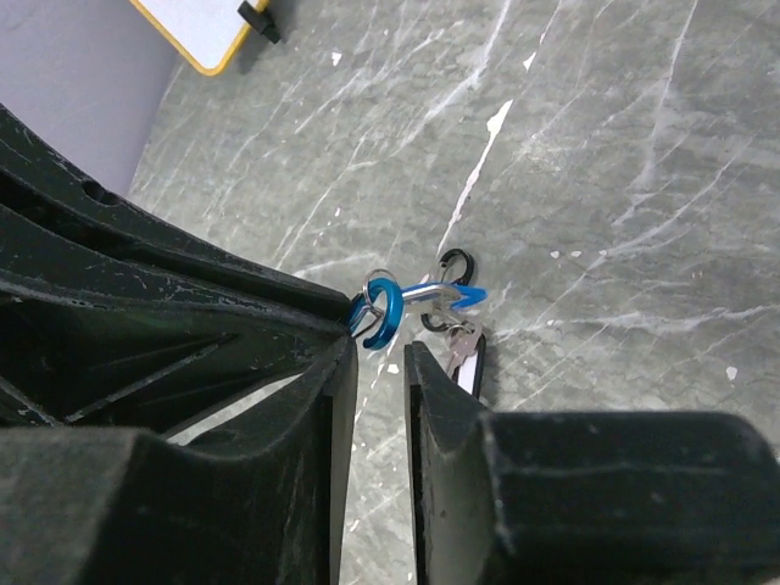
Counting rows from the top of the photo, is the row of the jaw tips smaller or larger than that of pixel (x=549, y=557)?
Smaller
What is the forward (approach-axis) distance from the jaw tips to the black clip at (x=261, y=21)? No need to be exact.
374 mm
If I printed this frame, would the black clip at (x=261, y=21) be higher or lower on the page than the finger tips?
Higher
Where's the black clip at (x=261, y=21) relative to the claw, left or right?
Left
